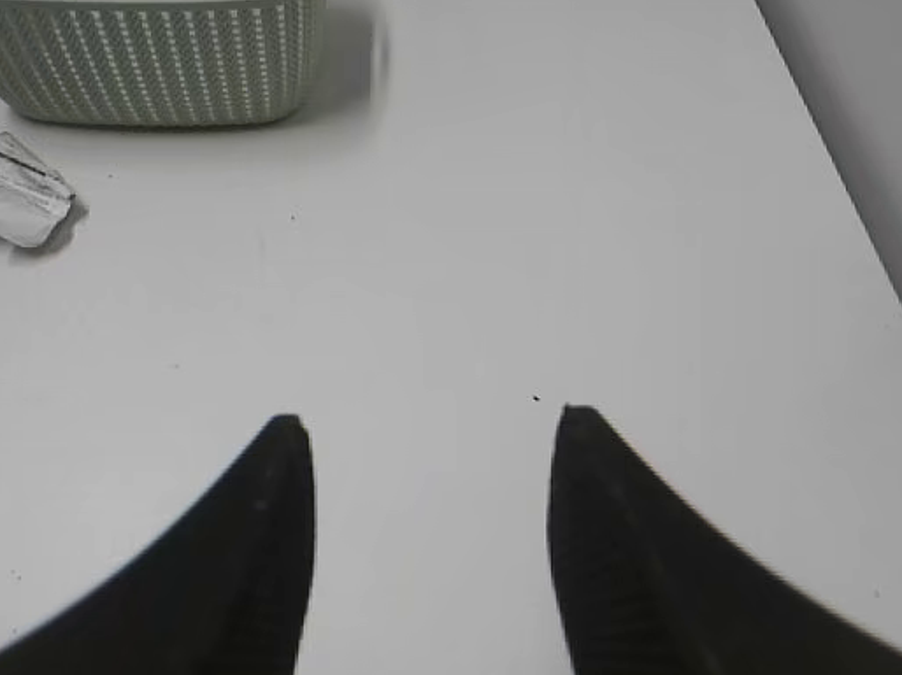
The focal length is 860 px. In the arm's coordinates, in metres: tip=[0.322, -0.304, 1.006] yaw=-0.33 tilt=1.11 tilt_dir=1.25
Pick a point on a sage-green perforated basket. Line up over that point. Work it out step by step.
Sage-green perforated basket: pixel (125, 16)
Where the gripper would land: below the image
Offset right in the image ≈ -0.148 m
Offset up in the image ≈ 0.320 m
Image right, in the arm's axes = (cos(yaw), sin(yaw)) = (cos(-0.33), sin(-0.33)) = (0.946, -0.324)
Image up, in the arm's axes = (-sin(yaw), cos(yaw)) = (0.324, 0.946)
Move = offset right × image right + offset up × image up = -0.148 × (0.946, -0.324) + 0.320 × (0.324, 0.946) = (-0.036, 0.351) m
New position = tip + move = (0.322, -0.304) + (-0.036, 0.351) = (0.286, 0.047) m
Distance to move = √((-0.036)² + 0.351²) = 0.353 m
Lined up before the move (within 0.02 m)? 0.353 ≥ 0.02, so no
